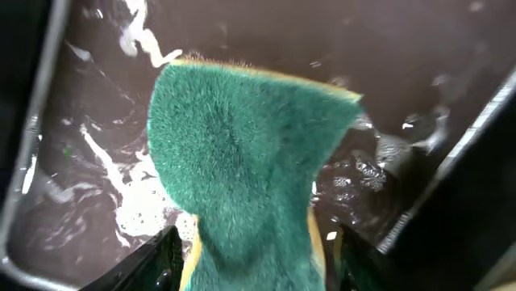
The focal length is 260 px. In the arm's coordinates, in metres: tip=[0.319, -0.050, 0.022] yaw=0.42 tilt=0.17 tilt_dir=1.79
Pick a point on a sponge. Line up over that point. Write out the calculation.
Sponge: pixel (243, 162)
Going straight down, the gripper lands at: (254, 202)
Error right in the picture ≈ -0.005 m
Error up in the picture ≈ 0.030 m
Picture right, in the arm's axes = (cos(yaw), sin(yaw)) = (cos(0.42), sin(0.42)) = (0.913, 0.408)
Picture up, in the arm's axes = (-sin(yaw), cos(yaw)) = (-0.408, 0.913)
Move = error right × picture right + error up × picture up = -0.005 × (0.913, 0.408) + 0.030 × (-0.408, 0.913) = (-0.017, 0.025) m
Goal = tip + move = (0.319, -0.050) + (-0.017, 0.025) = (0.302, -0.025) m
Length of the move = √((-0.017)² + 0.025²) = 0.030 m
Lined up before the move (within 0.02 m)? 0.030 ≥ 0.02, so no
